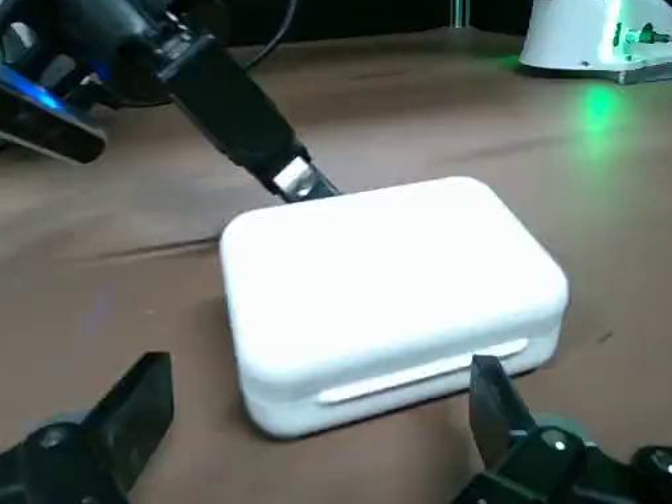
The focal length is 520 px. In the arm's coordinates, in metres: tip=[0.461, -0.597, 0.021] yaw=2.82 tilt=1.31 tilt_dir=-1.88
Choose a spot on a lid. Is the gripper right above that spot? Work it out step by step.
Lid: pixel (351, 289)
Spot straight below the gripper: (324, 360)
Offset right in the image ~ 0.009 m
Offset up in the image ~ 0.012 m
Image right, in the arm's axes = (cos(yaw), sin(yaw)) = (cos(2.82), sin(2.82)) = (-0.949, 0.316)
Image up, in the arm's axes = (-sin(yaw), cos(yaw)) = (-0.316, -0.949)
Move = offset right * image right + offset up * image up = 0.009 * (-0.949, 0.316) + 0.012 * (-0.316, -0.949) = (-0.012, -0.009) m
Target = tip + move = (0.461, -0.597) + (-0.012, -0.009) = (0.449, -0.606) m
Distance to move = sqrt((-0.012)**2 + (-0.009)**2) = 0.015 m
Lined up (within 0.02 m)? 0.015 < 0.02, so yes
